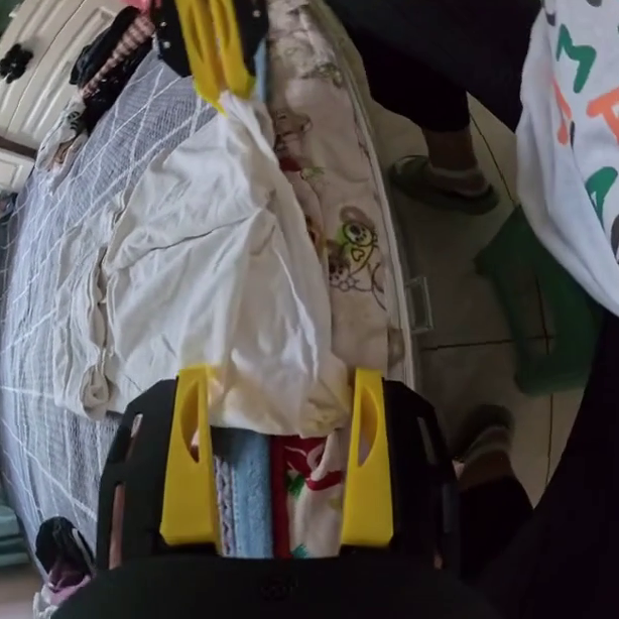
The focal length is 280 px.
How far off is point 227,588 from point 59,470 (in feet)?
2.402

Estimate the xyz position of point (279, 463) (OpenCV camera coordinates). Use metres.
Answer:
(-0.021, 0.116, 0.192)

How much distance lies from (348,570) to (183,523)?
0.135 ft

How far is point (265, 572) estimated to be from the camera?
0.126 ft

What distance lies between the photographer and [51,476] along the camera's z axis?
0.434m

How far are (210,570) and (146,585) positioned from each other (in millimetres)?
14

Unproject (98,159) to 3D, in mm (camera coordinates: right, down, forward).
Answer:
(-516, -417, 555)

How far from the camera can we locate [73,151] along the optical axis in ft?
2.209

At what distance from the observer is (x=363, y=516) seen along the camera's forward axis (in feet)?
0.191

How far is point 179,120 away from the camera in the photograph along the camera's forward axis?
1.259ft

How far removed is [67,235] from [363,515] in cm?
85.0

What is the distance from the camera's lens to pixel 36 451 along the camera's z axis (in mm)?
514

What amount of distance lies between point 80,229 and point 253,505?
0.692m

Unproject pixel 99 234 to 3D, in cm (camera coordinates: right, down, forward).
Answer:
(-38.1, -15.9, 43.3)

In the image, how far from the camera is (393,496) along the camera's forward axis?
64 mm

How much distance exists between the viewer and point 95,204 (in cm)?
49.9

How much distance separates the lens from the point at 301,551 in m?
0.168

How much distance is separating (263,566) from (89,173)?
0.880 metres
